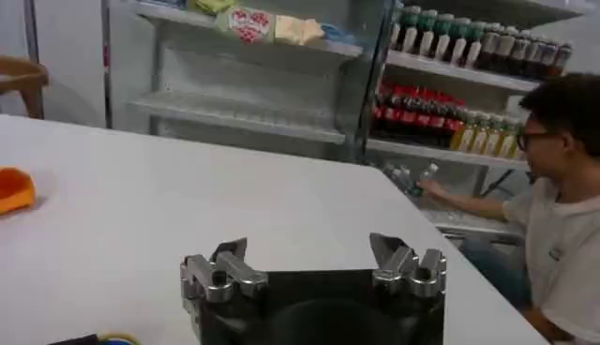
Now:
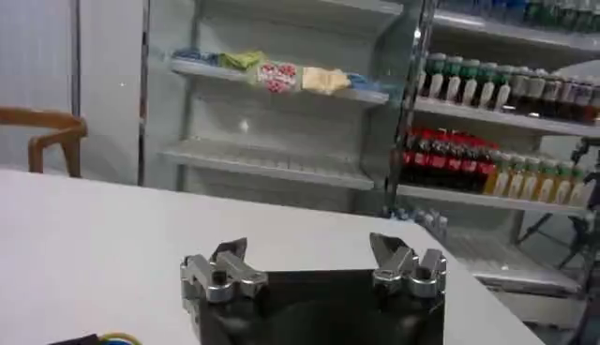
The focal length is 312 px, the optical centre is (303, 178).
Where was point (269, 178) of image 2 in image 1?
[244, 132]
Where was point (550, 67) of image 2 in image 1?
[523, 24]
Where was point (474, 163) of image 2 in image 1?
[442, 119]
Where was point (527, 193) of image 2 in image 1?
[489, 149]
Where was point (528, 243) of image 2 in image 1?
[489, 197]
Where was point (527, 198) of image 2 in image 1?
[489, 154]
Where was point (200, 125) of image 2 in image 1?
[171, 75]
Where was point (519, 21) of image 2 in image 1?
out of view
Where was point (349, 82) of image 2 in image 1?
[322, 32]
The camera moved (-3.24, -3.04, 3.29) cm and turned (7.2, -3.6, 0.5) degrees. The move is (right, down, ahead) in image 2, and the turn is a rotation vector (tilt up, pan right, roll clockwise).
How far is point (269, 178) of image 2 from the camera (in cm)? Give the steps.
Match in image 1: (244, 132)
Lens distortion: small
Corrected for the turn = (244, 132) rotated by (-7.2, 3.6, -0.5) degrees = (264, 172)
Parallax in y = 172 - 178 = -6 px, too small to triangulate
Depth by eye ≈ 164.0 cm
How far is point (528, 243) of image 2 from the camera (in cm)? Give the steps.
Match in image 1: (489, 197)
Lens distortion: small
Corrected for the turn = (489, 197) rotated by (-7.2, 3.6, -0.5) degrees = (520, 237)
Parallax in x = 520 - 528 = -8 px, too small to triangulate
Depth by eye ≈ 181.3 cm
